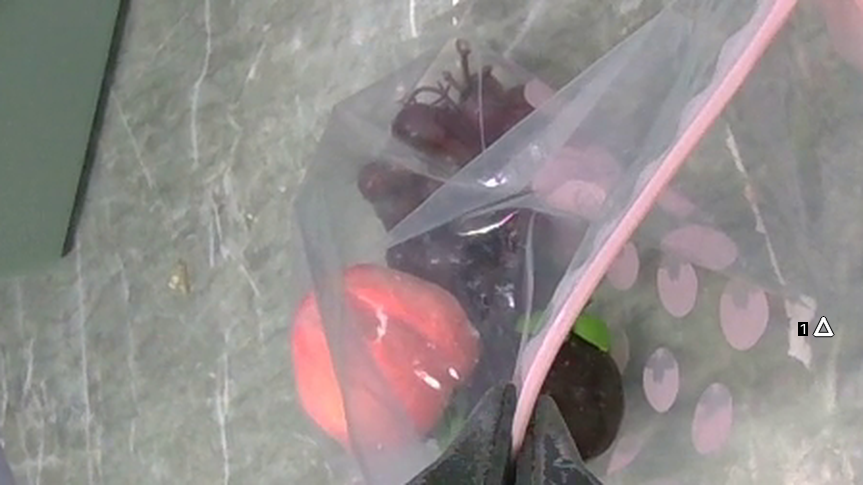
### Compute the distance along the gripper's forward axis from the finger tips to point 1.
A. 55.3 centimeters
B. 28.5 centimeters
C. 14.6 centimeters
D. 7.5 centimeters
C.

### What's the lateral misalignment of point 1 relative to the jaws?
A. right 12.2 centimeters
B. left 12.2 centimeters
A.

